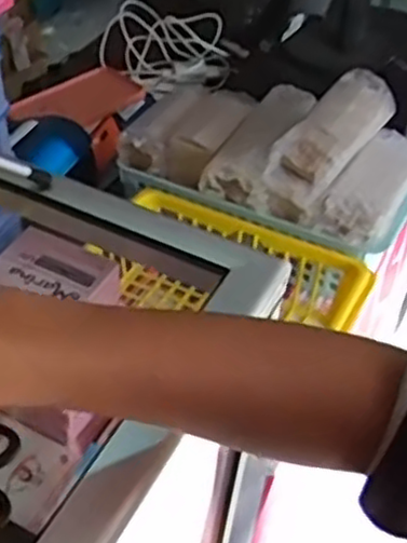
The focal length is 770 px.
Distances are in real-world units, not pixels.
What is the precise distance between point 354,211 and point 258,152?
104 millimetres

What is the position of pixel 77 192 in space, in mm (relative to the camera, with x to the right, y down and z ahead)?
(-83, -52, 502)

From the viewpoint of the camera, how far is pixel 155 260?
1.598 feet

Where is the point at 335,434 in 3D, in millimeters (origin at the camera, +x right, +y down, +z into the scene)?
(58, 72, 342)

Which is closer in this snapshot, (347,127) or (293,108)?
(347,127)

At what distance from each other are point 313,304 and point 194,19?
533 millimetres

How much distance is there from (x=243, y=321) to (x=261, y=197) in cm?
40.0

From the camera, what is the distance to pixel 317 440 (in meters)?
0.342

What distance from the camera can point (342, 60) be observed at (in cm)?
104.9

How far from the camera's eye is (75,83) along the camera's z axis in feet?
3.026

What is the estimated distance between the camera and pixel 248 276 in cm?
47.9

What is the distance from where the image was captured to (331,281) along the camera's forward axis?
0.773 metres

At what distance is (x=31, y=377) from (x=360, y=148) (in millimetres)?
507

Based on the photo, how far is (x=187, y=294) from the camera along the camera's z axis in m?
0.492

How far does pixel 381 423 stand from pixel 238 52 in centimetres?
88.8

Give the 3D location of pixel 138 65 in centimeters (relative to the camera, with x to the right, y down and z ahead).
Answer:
(-9.2, -29.1, 108.5)

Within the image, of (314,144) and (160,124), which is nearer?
(314,144)

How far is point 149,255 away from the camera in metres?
0.486

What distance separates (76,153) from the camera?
0.834 meters

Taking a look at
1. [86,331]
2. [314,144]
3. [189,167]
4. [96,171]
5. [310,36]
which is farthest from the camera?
[310,36]

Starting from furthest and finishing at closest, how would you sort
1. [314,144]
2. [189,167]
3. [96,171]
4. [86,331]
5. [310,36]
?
[310,36], [96,171], [189,167], [314,144], [86,331]

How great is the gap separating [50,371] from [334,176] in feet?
1.529

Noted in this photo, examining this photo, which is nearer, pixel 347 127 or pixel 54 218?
pixel 54 218
